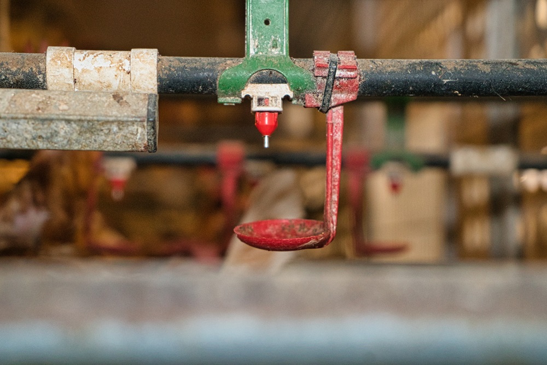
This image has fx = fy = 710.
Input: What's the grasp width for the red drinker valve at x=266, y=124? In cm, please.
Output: Probably around 1.5 cm.
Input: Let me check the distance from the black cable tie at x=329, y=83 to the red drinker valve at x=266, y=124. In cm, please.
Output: About 5.1 cm.
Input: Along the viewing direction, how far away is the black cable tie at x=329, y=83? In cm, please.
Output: About 46.4 cm.
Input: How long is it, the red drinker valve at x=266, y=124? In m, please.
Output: My estimate is 0.024 m.
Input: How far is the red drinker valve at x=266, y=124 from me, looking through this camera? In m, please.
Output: Around 0.478 m.
